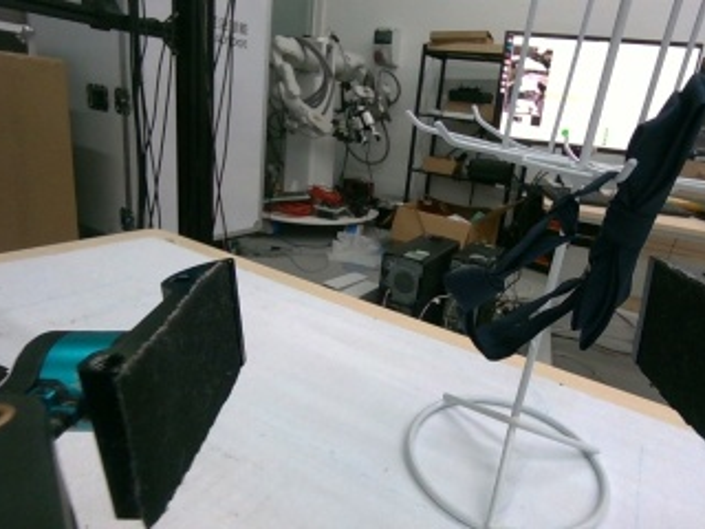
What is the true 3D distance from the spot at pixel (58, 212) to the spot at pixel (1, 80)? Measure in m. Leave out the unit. 0.48
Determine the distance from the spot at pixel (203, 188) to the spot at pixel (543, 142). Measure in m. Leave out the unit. 1.14
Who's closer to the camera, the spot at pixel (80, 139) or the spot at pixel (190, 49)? spot at pixel (190, 49)
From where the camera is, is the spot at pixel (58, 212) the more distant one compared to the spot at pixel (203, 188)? yes
